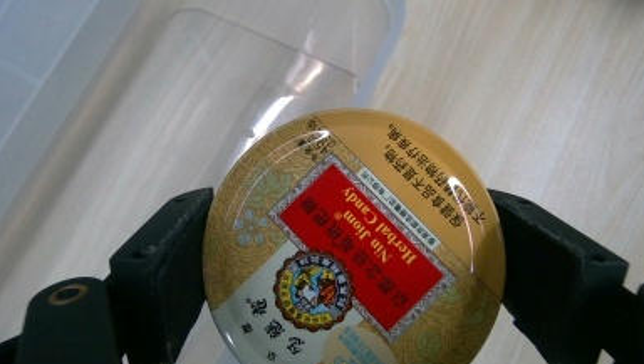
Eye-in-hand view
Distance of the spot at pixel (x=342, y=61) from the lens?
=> 264 millimetres.
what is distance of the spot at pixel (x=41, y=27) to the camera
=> 283 millimetres.
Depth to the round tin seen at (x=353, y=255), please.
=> 80 millimetres.
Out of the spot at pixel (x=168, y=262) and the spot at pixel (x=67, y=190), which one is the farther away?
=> The spot at pixel (x=67, y=190).
